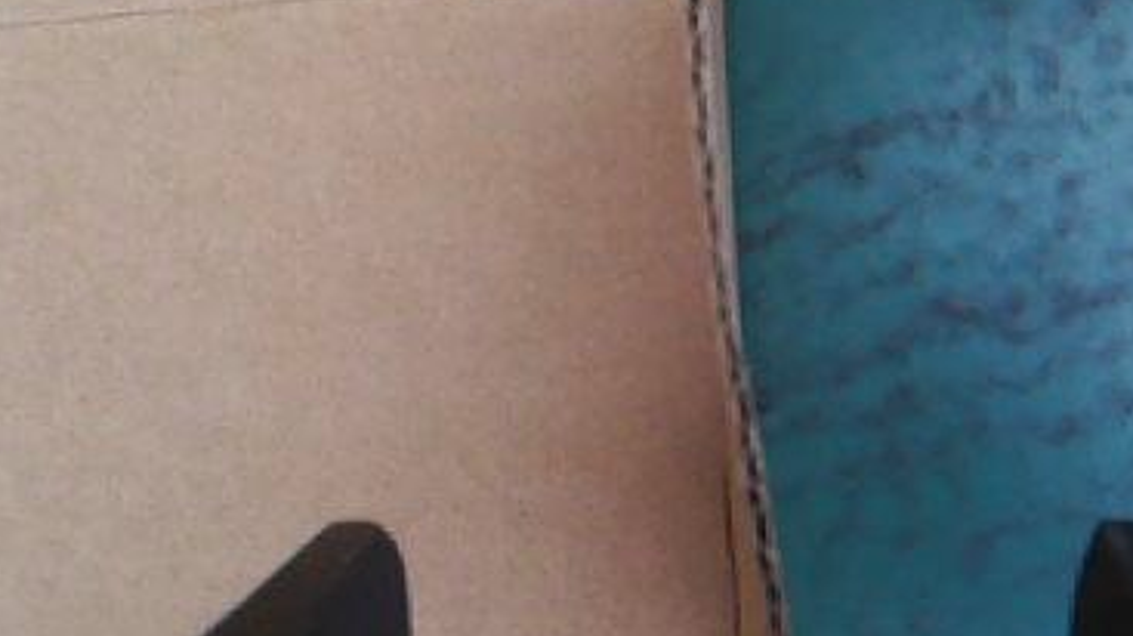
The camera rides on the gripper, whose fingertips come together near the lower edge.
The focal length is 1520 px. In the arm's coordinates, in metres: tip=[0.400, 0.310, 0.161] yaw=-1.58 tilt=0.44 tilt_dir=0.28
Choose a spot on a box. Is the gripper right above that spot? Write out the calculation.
Box: pixel (217, 186)
Spot straight below the gripper: (798, 515)
Gap right in the image: about -0.080 m
Gap up in the image: about 0.041 m
Image right, in the arm's axes = (cos(yaw), sin(yaw)) = (cos(-1.58), sin(-1.58)) = (-0.009, -1.000)
Image up, in the arm's axes = (-sin(yaw), cos(yaw)) = (1.000, -0.009)
Move = gap right * image right + gap up * image up = -0.080 * (-0.009, -1.000) + 0.041 * (1.000, -0.009) = (0.042, 0.080) m
Goal = tip + move = (0.400, 0.310) + (0.042, 0.080) = (0.442, 0.390) m
Distance to move = sqrt(0.042^2 + 0.080^2) = 0.090 m
Lined up (within 0.02 m)? 0.090 >= 0.02, so no
